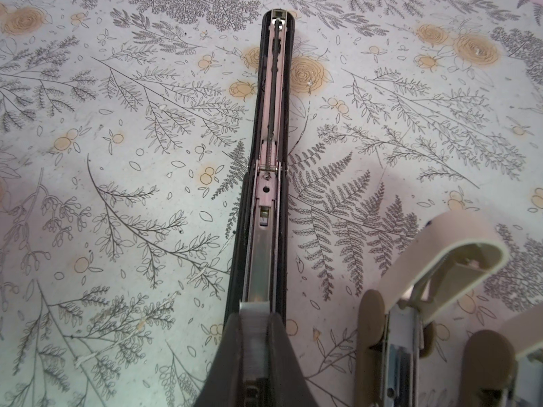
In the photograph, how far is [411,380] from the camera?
0.117m

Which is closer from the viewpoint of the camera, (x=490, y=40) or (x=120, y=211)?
(x=120, y=211)

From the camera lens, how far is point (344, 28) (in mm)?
229

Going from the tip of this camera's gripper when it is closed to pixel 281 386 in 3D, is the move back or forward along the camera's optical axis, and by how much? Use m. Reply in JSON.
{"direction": "back", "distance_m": 0.034}

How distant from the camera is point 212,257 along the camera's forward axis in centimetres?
14.6

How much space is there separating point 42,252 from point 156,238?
0.073m

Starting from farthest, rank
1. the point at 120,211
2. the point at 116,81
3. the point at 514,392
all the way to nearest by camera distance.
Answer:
the point at 116,81 > the point at 120,211 > the point at 514,392

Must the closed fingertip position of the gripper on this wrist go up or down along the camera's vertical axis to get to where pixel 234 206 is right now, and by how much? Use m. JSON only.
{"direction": "up", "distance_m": 0.046}

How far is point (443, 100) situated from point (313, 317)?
7.93 inches

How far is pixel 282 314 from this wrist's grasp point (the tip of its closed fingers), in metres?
0.027

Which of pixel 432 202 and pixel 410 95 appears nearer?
pixel 432 202

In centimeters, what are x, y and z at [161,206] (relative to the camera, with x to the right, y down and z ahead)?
(-7.7, 0.2, 15.4)

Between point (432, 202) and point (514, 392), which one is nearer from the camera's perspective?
point (514, 392)

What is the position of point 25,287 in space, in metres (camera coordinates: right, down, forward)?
(-0.151, 0.048, 0.131)

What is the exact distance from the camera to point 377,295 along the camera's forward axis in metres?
0.127

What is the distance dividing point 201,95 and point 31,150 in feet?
0.445

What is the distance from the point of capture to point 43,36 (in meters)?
0.201

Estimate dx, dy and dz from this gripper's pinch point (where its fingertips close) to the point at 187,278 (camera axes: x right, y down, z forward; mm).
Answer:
(-45, -4, 45)

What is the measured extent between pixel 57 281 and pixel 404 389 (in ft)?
0.657

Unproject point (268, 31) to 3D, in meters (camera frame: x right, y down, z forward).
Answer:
(-0.003, -0.129, 0.180)

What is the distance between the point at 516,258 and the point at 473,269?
4.28 inches

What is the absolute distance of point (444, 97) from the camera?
206mm

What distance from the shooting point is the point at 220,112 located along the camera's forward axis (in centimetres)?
18.5

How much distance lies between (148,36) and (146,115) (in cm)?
9.0

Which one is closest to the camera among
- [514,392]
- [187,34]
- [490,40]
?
[514,392]

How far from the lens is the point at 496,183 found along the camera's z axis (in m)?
0.180

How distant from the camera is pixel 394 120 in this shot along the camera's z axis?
194 millimetres
